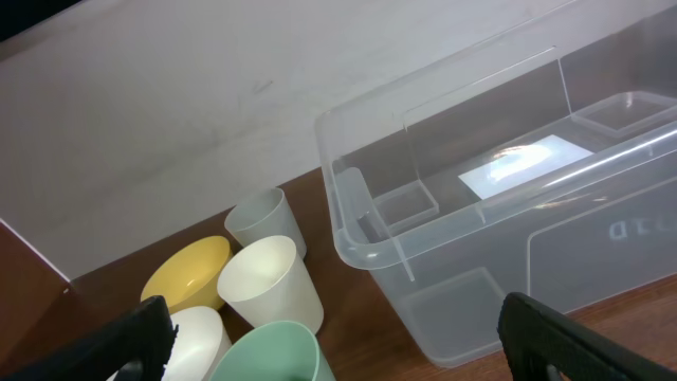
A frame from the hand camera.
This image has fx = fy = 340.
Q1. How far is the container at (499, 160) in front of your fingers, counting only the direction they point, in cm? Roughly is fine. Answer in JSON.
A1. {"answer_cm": 31}

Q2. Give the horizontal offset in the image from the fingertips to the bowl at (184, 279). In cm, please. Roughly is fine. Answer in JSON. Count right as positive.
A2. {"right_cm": -21}

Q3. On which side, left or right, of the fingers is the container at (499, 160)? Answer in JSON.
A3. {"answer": "right"}

